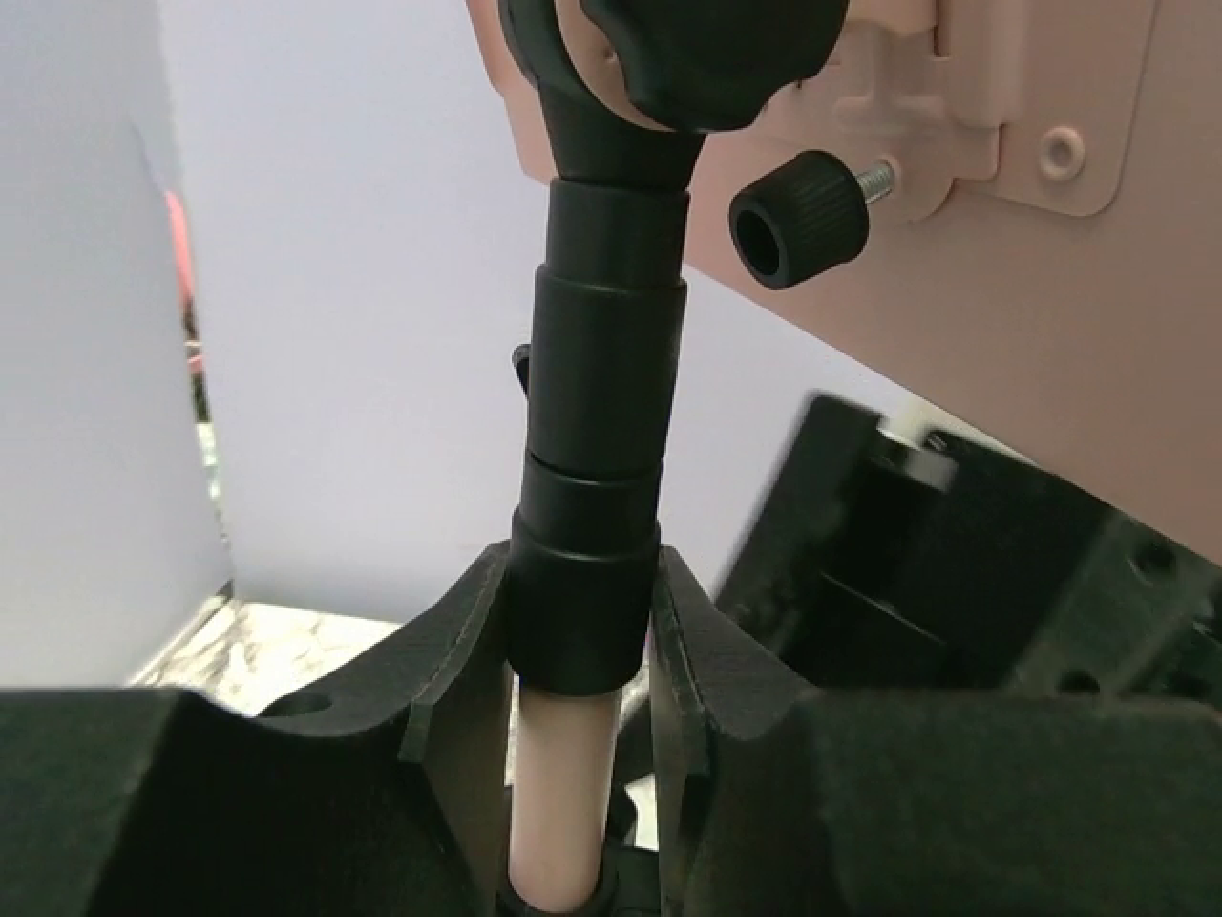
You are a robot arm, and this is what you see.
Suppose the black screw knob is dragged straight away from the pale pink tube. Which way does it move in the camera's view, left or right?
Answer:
Right
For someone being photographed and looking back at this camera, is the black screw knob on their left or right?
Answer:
Left
